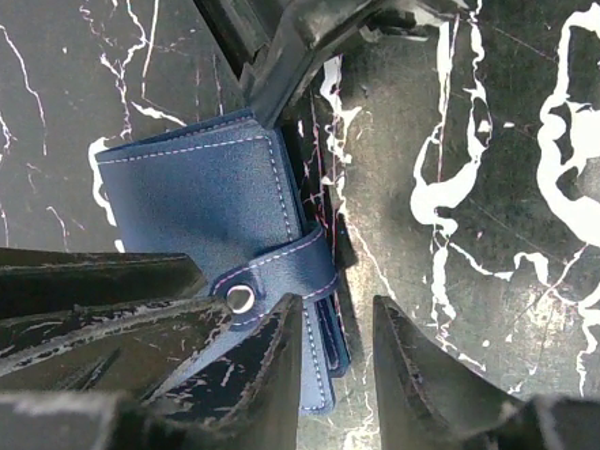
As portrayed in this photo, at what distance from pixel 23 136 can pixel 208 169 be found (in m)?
0.101

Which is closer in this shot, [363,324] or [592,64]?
[592,64]

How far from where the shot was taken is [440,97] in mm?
161

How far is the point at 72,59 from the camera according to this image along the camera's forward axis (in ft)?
0.684

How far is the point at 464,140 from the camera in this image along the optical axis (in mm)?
162

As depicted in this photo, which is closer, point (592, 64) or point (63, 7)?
point (592, 64)

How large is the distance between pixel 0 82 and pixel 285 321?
0.175 m

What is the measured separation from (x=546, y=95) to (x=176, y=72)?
0.124 metres

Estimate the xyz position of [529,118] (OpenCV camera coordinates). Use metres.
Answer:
(0.068, -0.031, 0.152)

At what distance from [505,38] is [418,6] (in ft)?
0.174

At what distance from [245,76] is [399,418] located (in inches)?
3.58

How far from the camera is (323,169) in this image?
183 mm

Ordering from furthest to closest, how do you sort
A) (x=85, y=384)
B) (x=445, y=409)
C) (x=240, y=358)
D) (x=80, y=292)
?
(x=80, y=292)
(x=85, y=384)
(x=240, y=358)
(x=445, y=409)

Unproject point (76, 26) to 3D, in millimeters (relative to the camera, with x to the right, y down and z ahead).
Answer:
(-81, -73, 204)

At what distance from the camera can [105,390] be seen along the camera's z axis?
0.455 ft

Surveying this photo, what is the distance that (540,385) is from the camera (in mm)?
175

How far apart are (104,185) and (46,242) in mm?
62

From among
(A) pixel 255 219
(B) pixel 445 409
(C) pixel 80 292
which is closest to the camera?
(B) pixel 445 409

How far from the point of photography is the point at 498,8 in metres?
0.147

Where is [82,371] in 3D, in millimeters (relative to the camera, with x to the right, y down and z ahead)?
(-53, 36, 132)

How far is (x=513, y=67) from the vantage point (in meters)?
0.150

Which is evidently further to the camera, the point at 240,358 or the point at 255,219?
the point at 255,219

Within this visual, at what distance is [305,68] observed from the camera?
102 millimetres
